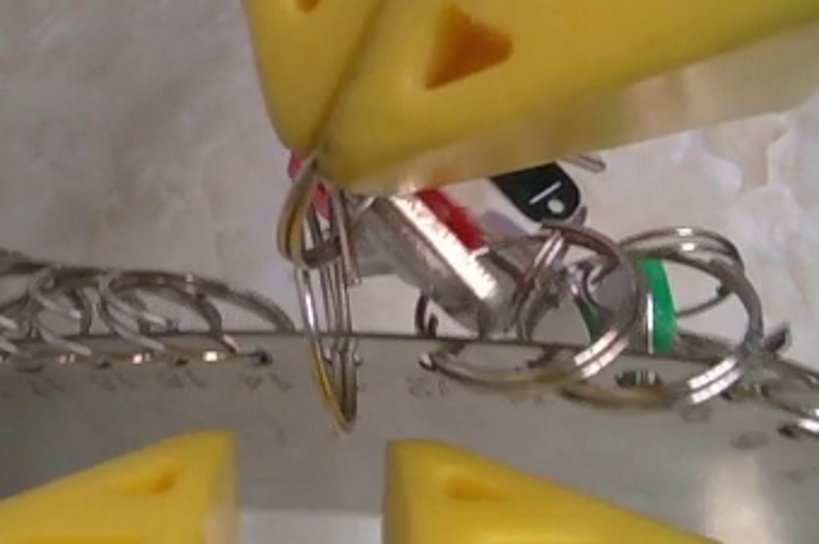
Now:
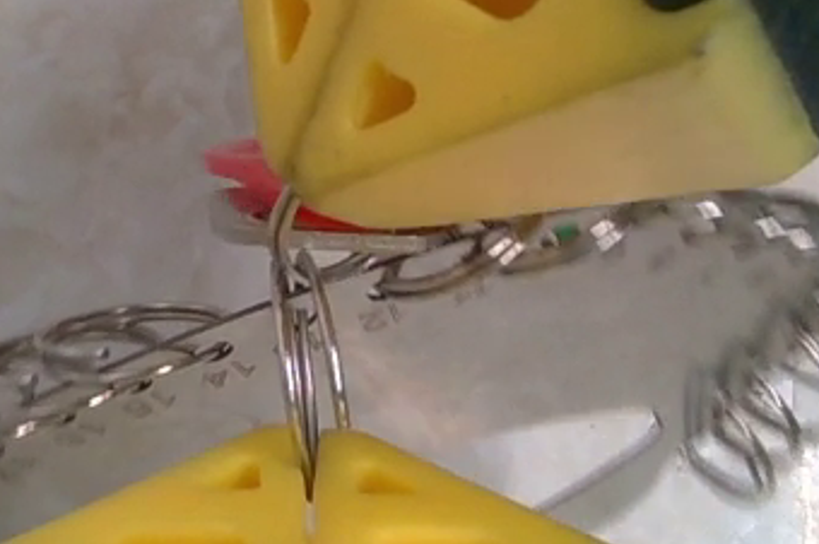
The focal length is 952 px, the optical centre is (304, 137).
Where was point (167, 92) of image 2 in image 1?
[154, 183]
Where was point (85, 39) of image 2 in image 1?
[81, 140]
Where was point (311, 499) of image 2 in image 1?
moved
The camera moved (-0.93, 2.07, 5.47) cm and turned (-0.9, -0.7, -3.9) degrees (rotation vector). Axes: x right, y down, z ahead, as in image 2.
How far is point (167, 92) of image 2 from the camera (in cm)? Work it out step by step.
Same point in image 1: (154, 183)
Lens distortion: small
Without the rotation = (154, 183) rotated by (0.9, 0.7, 3.9) degrees = (164, 158)
Parallax in y = 158 - 92 = 66 px
Pixels from centre = 158 - 137 = 21 px
Depth = (focal length × move down - pixels from centre × move ahead) / parallax = (952 × 2.07 - 21 × 5.47) / 66 = (1970.64 - 114.87) / 66 = 1855.77 / 66 = 28.1 cm
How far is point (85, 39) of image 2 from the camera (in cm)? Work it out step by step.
Same point in image 1: (81, 140)
Lens distortion: small
Without the rotation = (81, 140) rotated by (0.9, 0.7, 3.9) degrees = (94, 110)
Parallax in y = 110 - 39 = 71 px
Pixels from centre = 110 - 137 = -27 px
Depth = (focal length × move down - pixels from centre × move ahead) / parallax = (952 × 2.07 - (-27) × 5.47) / 71 = (1970.64 - (-147.69)) / 71 = 2118.33 / 71 = 29.8 cm
